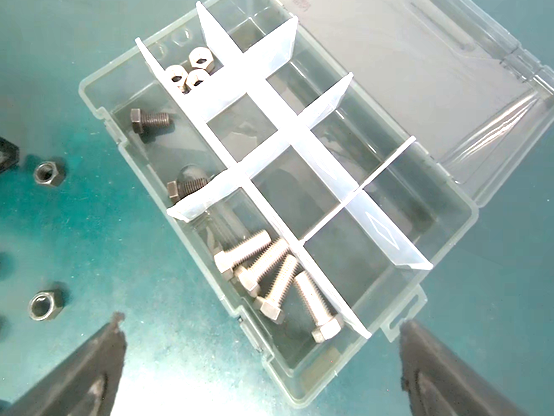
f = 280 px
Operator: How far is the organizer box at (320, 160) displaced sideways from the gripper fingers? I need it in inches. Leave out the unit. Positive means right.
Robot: 2.3
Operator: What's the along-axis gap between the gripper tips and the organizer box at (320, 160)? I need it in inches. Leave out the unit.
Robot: 6.6
